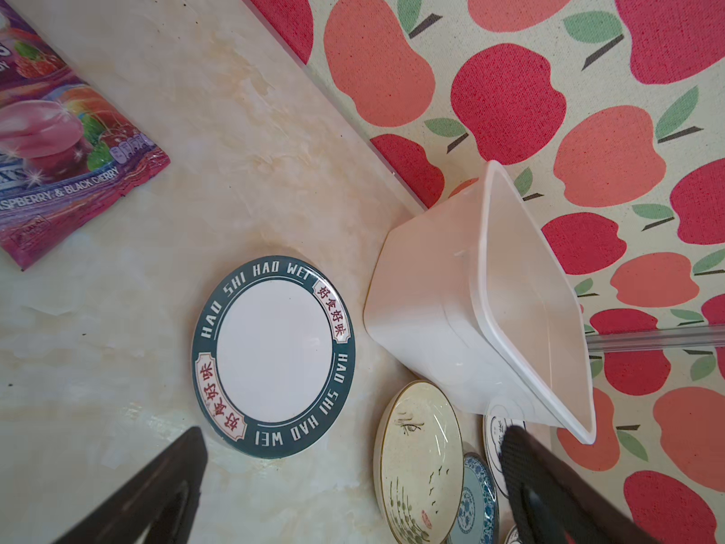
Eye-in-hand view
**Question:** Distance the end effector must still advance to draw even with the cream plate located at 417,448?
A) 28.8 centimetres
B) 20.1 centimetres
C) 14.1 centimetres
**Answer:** B

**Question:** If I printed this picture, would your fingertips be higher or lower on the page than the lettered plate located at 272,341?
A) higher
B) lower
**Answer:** B

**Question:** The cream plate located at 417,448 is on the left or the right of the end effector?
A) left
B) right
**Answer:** B

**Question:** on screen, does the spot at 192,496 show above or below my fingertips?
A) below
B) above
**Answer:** A

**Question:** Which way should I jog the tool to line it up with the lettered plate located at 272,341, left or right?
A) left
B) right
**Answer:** A

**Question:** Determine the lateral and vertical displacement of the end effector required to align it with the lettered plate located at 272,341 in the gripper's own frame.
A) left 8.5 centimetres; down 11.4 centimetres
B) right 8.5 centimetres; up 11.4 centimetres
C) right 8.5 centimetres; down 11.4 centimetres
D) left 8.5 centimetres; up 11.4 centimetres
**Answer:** A

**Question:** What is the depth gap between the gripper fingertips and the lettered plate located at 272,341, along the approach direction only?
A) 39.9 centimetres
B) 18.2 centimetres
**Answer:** B

